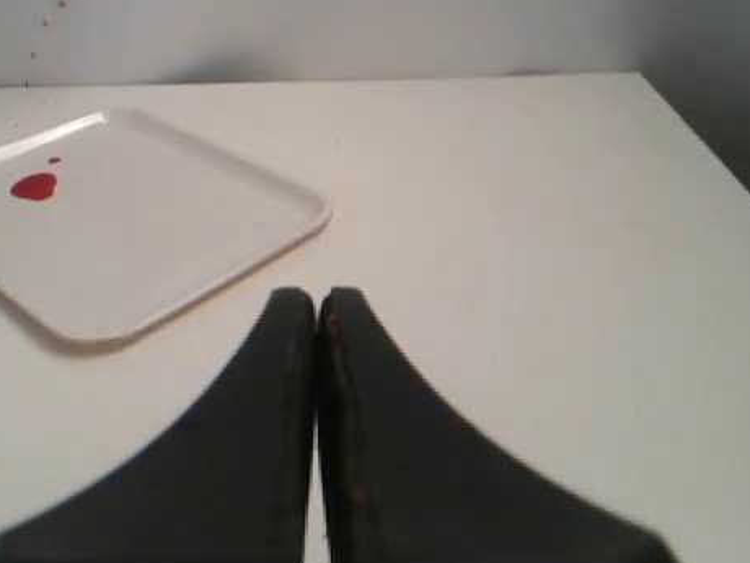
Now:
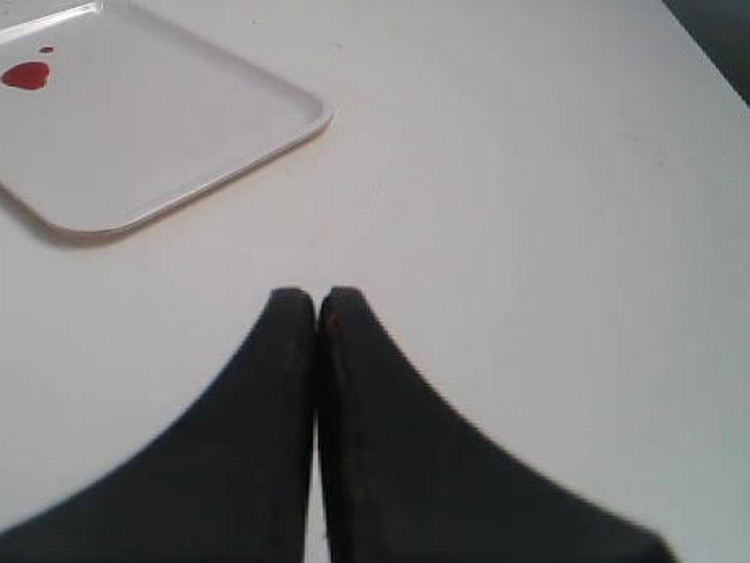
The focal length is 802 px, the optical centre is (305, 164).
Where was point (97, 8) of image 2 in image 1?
[103, 118]
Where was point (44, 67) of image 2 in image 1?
[52, 178]
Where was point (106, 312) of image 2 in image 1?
[111, 422]
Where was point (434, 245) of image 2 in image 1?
[436, 339]
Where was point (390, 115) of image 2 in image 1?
[389, 208]
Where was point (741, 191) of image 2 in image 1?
[739, 271]
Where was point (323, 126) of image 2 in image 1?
[323, 223]
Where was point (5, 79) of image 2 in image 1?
[15, 191]
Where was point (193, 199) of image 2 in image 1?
[196, 303]
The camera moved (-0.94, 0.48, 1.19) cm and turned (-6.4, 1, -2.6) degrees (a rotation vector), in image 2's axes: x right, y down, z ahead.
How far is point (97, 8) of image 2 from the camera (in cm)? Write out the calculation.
In image 1: (103, 118)
Lens distortion: small
With the camera's turn undone = (103, 118) rotated by (6.4, -1, 2.6) degrees = (90, 17)
Parallax in y = 17 - 8 = 9 px, too small to triangulate
Depth: about 69.0 cm
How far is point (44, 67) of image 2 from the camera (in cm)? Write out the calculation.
In image 1: (52, 178)
Lens distortion: small
With the camera's turn undone = (52, 178) rotated by (6.4, -1, 2.6) degrees = (37, 76)
Parallax in y = 76 - 67 = 9 px, too small to triangulate
Depth: about 60.2 cm
